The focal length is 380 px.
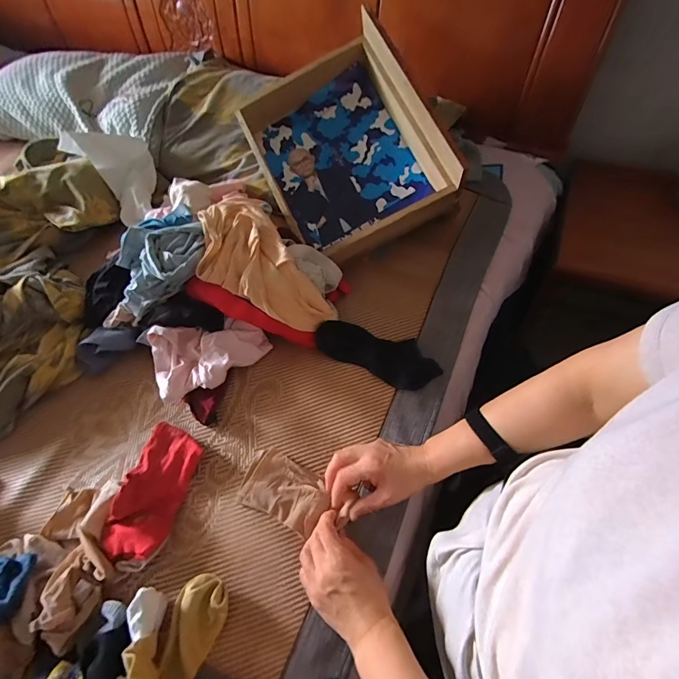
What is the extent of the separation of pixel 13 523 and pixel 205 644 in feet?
1.064

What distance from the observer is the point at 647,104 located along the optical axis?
2.844 ft

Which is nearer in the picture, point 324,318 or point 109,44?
point 324,318

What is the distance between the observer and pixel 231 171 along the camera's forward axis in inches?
32.62

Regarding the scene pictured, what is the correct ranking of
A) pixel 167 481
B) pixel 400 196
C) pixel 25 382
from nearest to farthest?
pixel 167 481 → pixel 25 382 → pixel 400 196

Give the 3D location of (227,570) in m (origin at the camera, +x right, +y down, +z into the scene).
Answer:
(-0.140, 0.290, 0.480)

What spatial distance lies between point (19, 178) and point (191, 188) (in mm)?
383

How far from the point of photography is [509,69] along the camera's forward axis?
0.853 metres

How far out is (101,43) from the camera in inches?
45.59

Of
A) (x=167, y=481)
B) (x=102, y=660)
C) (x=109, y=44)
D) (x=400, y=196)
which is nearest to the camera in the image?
(x=102, y=660)

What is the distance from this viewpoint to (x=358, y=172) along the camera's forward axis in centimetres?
76.8

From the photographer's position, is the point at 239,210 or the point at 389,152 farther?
the point at 389,152

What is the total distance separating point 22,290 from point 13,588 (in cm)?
43.1

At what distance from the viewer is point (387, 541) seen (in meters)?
0.507

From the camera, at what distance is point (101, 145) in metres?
0.799

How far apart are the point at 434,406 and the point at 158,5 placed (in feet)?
4.046

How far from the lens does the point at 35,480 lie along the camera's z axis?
0.557 metres

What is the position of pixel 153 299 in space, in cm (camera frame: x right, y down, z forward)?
(-29.5, -6.4, 60.6)

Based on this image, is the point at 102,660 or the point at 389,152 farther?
the point at 389,152

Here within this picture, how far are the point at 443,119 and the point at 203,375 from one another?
0.740 m

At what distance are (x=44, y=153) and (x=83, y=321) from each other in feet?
1.499

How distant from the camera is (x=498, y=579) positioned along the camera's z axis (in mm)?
331

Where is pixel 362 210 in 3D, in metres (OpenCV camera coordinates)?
(0.045, -0.253, 0.753)
